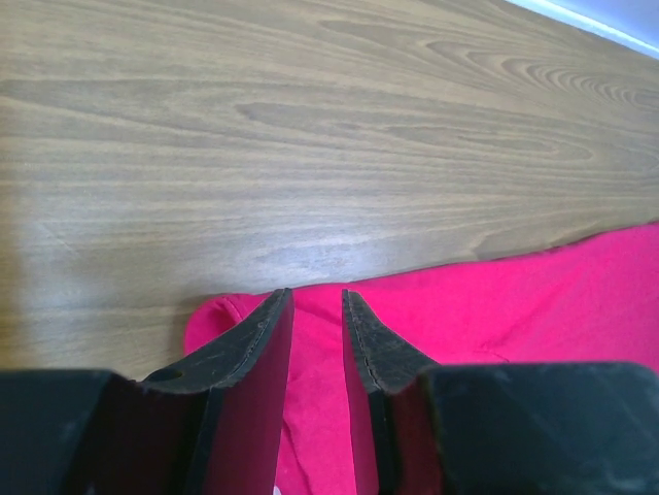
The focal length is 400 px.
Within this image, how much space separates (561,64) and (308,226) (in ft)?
1.132

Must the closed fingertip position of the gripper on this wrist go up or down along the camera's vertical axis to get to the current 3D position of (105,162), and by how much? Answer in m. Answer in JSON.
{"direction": "up", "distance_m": 0.065}

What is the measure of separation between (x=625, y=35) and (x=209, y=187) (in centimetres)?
53.8

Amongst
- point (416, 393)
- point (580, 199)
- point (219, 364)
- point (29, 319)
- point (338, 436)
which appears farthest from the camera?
point (580, 199)

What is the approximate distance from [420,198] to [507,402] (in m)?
0.294

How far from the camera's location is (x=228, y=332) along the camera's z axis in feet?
0.332

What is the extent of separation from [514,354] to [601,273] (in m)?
0.159

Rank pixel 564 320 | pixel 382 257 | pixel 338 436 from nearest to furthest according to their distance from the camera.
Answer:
1. pixel 338 436
2. pixel 382 257
3. pixel 564 320

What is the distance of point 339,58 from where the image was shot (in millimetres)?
286

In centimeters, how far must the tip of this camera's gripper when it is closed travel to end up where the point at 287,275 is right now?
11.3

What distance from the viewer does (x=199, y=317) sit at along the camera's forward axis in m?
0.227

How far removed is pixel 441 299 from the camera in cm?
31.2

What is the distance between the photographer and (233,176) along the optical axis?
0.246m

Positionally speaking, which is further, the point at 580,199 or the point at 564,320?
the point at 580,199

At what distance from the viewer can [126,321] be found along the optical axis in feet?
0.705

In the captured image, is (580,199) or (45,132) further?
(580,199)

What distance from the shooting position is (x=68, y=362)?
0.202 meters

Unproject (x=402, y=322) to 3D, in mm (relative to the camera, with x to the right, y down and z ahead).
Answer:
(51, 50, 293)

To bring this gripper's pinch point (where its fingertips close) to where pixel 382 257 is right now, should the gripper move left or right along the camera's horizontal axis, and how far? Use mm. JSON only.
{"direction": "right", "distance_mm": 43}

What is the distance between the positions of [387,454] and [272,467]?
0.205 feet

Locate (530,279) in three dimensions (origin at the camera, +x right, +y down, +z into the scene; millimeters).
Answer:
(180, 24, 364)

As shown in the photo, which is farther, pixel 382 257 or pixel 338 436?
pixel 382 257

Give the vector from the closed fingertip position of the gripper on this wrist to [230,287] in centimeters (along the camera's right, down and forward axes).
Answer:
(-5.6, 0.4, 9.3)

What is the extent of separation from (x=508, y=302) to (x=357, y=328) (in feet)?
0.942

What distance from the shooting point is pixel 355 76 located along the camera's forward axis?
0.292m

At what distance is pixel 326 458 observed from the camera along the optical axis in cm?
25.5

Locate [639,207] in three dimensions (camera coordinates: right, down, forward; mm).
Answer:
(369, -55, 478)
